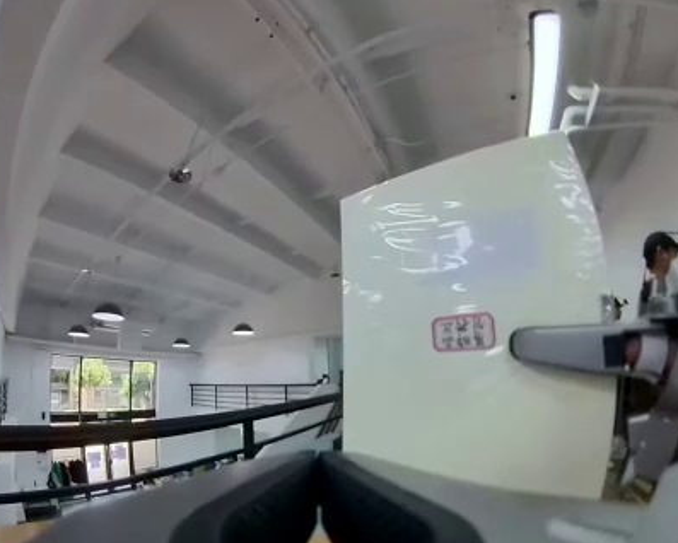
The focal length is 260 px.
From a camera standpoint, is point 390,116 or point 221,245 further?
point 221,245

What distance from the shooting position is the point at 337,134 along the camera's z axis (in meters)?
2.729

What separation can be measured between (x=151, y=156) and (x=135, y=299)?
4616 millimetres

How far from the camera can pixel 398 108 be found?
232.9cm

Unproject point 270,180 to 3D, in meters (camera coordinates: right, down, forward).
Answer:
(-0.811, -1.142, 3.088)

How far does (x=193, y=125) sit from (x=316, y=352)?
5.235m

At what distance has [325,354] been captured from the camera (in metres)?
6.114

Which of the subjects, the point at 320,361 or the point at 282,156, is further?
the point at 320,361

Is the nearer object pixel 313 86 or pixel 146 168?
pixel 313 86

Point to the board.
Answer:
(467,385)

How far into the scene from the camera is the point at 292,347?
19.973 feet

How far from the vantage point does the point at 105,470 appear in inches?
170.18

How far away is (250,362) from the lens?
615.7 centimetres

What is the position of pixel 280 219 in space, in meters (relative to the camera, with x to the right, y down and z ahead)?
(-0.935, -0.873, 4.194)

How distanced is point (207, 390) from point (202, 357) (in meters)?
0.958

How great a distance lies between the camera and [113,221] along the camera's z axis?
3275mm

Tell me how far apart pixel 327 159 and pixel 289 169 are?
47.9 centimetres

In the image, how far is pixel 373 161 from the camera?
309.2cm
